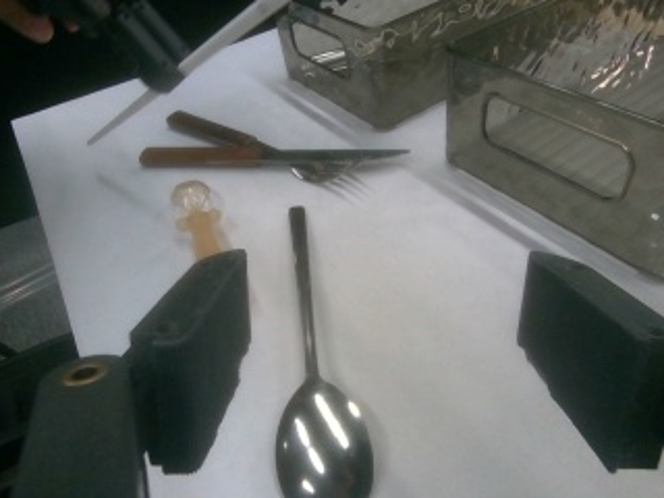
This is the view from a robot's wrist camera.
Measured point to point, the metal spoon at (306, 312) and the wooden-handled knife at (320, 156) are 13.2 centimetres apart.
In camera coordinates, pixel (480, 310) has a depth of 21.5 centimetres.
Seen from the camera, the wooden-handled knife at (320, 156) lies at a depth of 31.3 centimetres.
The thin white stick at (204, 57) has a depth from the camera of 24.7 centimetres.
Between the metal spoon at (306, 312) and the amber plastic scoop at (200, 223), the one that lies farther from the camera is the amber plastic scoop.
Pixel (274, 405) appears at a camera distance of 19.7 centimetres.
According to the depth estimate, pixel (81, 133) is 40.4 centimetres from the camera.
